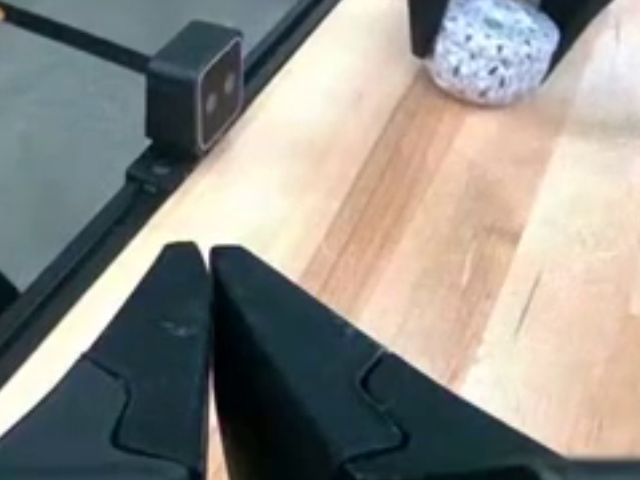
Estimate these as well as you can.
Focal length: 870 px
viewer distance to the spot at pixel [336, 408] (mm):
69
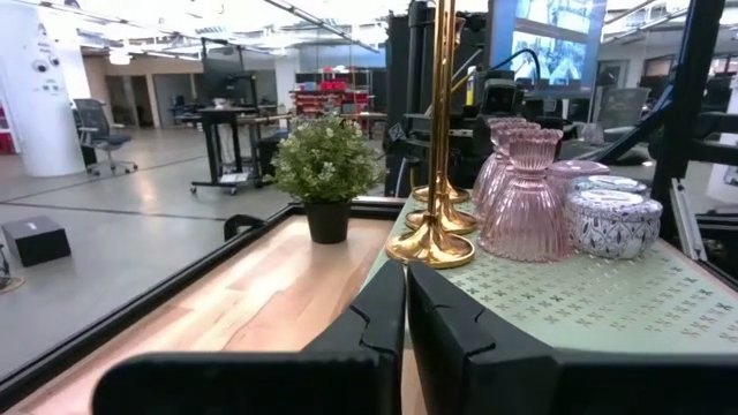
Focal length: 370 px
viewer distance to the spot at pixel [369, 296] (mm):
80
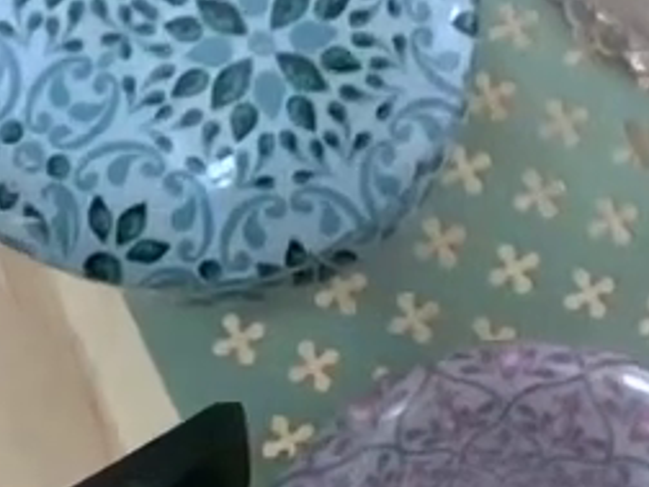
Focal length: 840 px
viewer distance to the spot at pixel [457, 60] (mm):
84
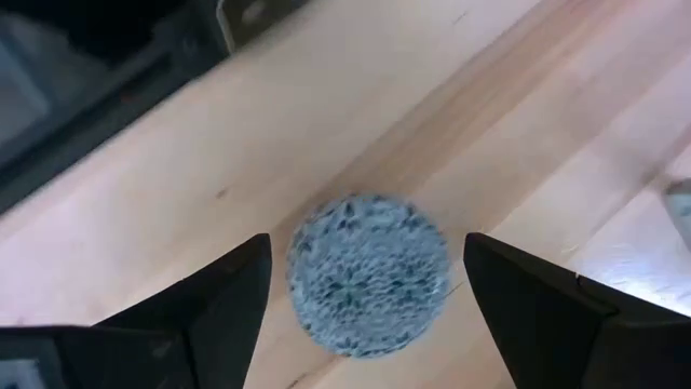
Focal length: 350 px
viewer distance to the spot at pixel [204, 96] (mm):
141
